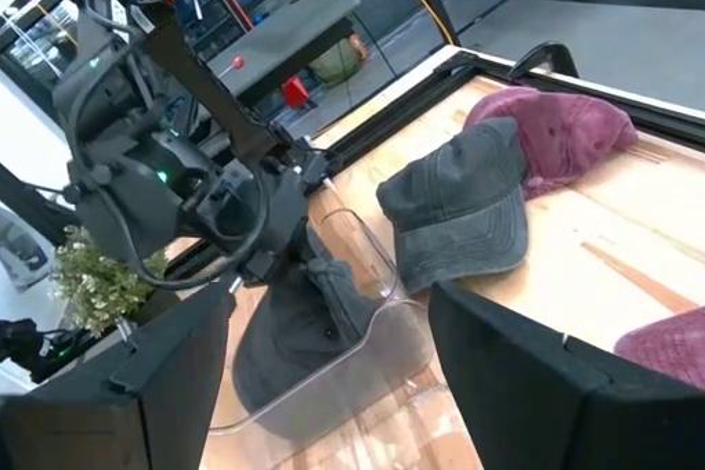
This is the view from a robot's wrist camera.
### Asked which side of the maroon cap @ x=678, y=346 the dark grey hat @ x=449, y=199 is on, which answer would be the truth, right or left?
left

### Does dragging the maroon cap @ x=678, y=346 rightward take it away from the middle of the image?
yes

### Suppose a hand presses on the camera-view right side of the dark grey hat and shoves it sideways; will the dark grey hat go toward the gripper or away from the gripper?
toward the gripper

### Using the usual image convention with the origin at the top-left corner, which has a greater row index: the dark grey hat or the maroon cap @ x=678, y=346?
the maroon cap

